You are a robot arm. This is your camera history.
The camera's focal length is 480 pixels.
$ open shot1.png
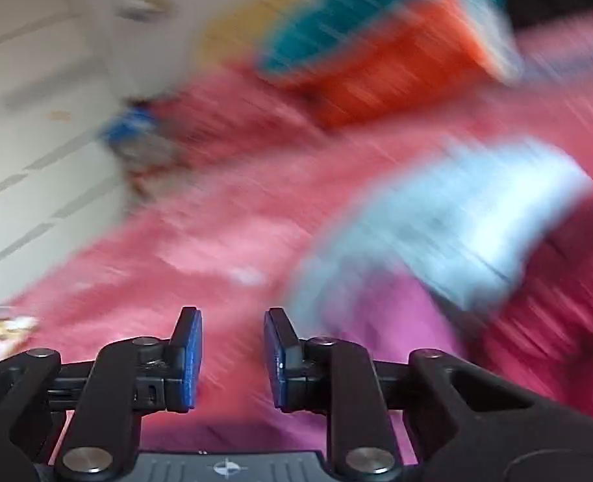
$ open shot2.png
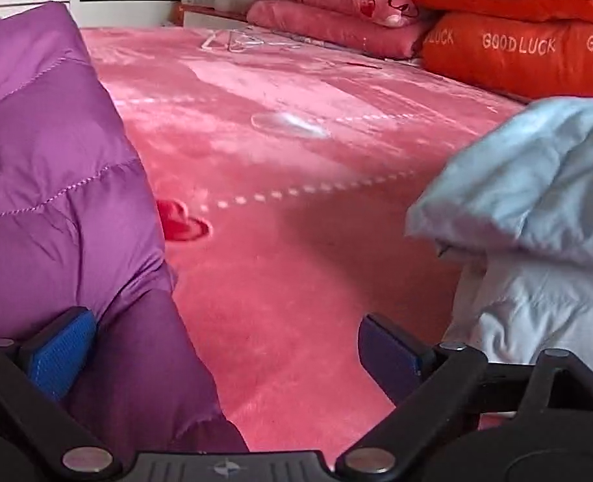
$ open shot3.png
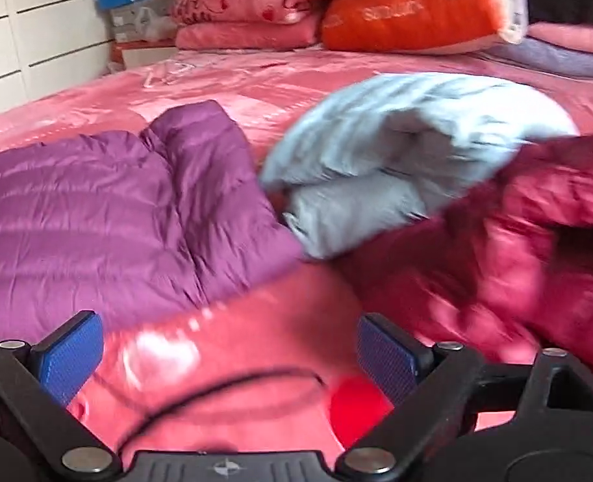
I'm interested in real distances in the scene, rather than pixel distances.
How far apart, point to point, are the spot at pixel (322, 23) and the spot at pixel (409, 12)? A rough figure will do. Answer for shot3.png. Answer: 0.3 metres.
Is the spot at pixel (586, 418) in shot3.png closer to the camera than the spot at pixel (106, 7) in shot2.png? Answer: Yes.
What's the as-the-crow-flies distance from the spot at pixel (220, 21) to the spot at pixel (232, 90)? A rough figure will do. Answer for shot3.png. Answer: 0.6 metres.
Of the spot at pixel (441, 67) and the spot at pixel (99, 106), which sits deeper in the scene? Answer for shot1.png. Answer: The spot at pixel (99, 106).
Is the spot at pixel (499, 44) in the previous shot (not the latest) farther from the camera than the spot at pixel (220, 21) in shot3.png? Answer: No.
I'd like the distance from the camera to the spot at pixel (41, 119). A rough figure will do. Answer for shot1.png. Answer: 2.1 metres.
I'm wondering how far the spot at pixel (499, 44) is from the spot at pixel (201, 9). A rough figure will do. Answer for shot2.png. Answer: 1.5 metres.
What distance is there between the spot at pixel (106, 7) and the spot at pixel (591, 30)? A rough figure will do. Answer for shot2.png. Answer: 1.9 metres.
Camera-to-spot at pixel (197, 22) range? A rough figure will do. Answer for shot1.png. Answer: 1.9 metres.
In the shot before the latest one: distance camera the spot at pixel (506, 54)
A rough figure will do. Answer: 0.9 metres.
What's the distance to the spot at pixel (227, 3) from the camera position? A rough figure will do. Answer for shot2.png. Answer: 1.8 metres.
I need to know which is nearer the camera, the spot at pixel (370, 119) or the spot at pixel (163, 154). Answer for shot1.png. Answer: The spot at pixel (370, 119).
